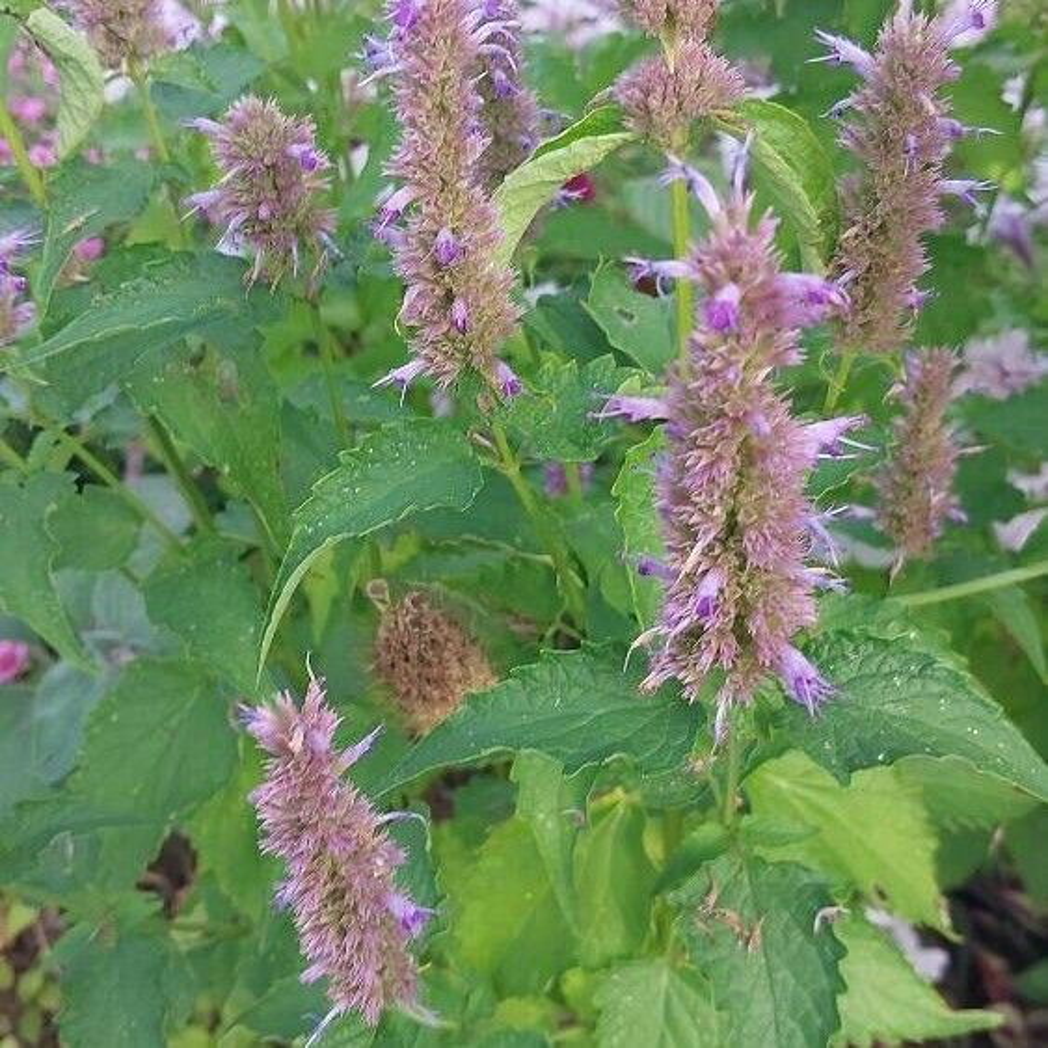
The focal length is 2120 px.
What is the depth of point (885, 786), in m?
0.46
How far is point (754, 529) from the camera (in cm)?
31.5
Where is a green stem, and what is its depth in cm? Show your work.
Location: (542, 527)
Edges: (492, 423), (585, 620)
Apparent size = √((585 − 492)² + (620 − 423)²) = 218 px
True size ≈ 4.3 cm
Distance from the camera = focal length × true size / apparent size = 2120 × 4.3 / 218 = 41.8 cm
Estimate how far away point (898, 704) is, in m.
0.34
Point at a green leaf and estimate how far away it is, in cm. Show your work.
Location: (561, 719)
Edges: (389, 775), (698, 708)
Apparent size = √((698 − 389)² + (775 − 708)²) = 316 px
True size ≈ 5.1 cm
Distance from the camera = focal length × true size / apparent size = 2120 × 5.1 / 316 = 34.2 cm
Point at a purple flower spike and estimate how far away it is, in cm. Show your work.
Location: (332, 860)
Edges: (280, 697), (376, 1021)
Apparent size = √((376 − 280)² + (1021 − 697)²) = 338 px
True size ≈ 5.4 cm
Distance from the camera = focal length × true size / apparent size = 2120 × 5.4 / 338 = 33.9 cm
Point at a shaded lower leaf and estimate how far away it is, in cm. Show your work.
Location: (892, 996)
Edges: (834, 931), (961, 1035)
Apparent size = √((961 − 834)² + (1035 − 931)²) = 164 px
True size ≈ 3.5 cm
Distance from the camera = focal length × true size / apparent size = 2120 × 3.5 / 164 = 45.2 cm
